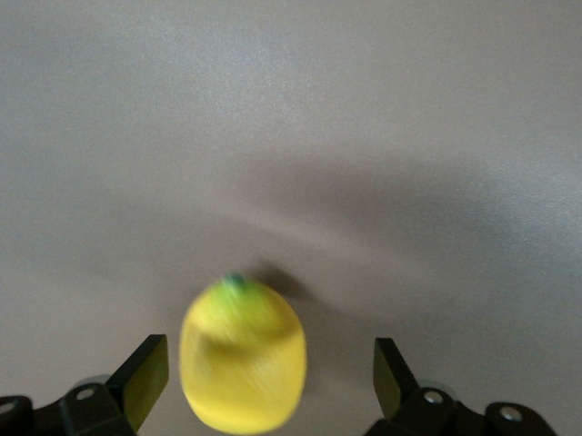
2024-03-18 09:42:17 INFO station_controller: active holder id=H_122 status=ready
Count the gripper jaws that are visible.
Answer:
Two jaws
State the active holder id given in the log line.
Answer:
The active holder id is H_122.
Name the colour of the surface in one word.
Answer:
Grey
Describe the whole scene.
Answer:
A blurry yellow object shaped like a fruit, with a greenish top, rests on a plain grey surface. The two dark jaws of a gripper reach in from the bottom left and bottom right, on either side of it. Soft shadows fall across the surface.
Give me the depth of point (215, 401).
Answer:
about 14.7cm
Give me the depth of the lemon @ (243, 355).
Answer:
about 14.2cm
